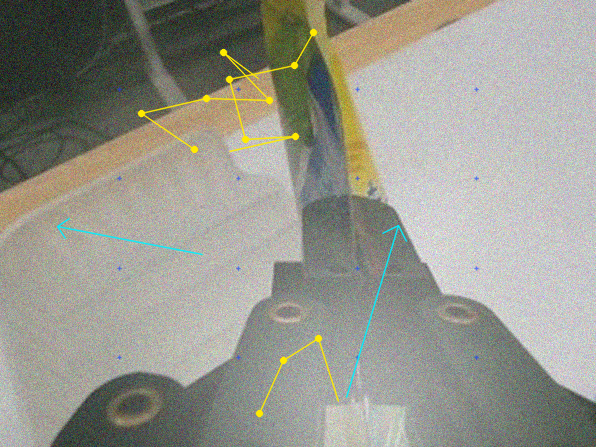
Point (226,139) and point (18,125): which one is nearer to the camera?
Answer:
point (226,139)
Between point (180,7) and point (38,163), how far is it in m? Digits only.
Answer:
0.83
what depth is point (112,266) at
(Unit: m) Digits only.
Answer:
0.26
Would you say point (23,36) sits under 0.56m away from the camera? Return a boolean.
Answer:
False
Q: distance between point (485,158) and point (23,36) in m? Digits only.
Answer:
1.47
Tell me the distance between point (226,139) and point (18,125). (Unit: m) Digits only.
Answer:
1.42
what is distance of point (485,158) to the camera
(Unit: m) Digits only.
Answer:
0.33
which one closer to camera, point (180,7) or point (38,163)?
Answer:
point (38,163)
